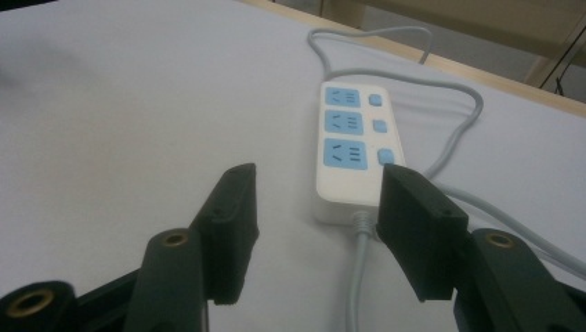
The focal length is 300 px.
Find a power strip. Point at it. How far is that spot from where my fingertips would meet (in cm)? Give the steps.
Where the fingertips would meet: at (316, 183), depth ≈ 11.2 cm
Power strip: at (358, 143), depth ≈ 25.1 cm
Forward = object depth − fingertip depth = 25.1 − 11.2 = 13.9 cm
Right of the fingertips ≈ 4.6 cm
Down from the fingertips ≈ -2.5 cm
Total distance = √(forward² + right² + down²) = √(13.9² + 4.6² + (-2.5)²) = 14.9 cm
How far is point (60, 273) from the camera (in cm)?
18.9
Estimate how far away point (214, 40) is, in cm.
43.6
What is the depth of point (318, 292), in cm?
19.2
